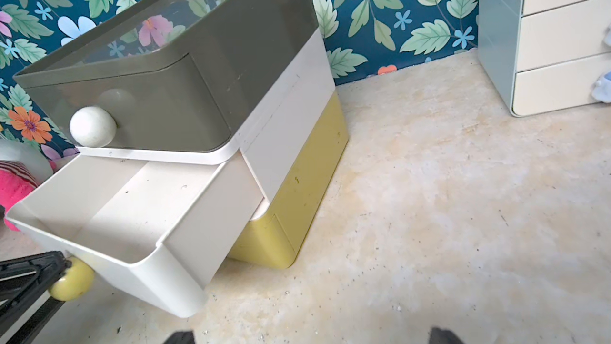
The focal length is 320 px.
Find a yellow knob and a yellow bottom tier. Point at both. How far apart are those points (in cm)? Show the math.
Yellow knob: at (76, 281), depth ≈ 22.7 cm
Yellow bottom tier: at (270, 241), depth ≈ 28.5 cm
Difference across the image ≈ 13.3 cm
Depth difference = 28.5 − 22.7 = 5.8 cm
Distance = √(difference across the image² + depth difference²) = √(13.3² + 5.8²) = 14.5 cm
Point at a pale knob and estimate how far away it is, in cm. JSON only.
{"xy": [92, 126], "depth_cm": 23.0}
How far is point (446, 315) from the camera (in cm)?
24.2
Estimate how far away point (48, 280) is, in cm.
21.6
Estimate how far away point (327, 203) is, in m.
0.360
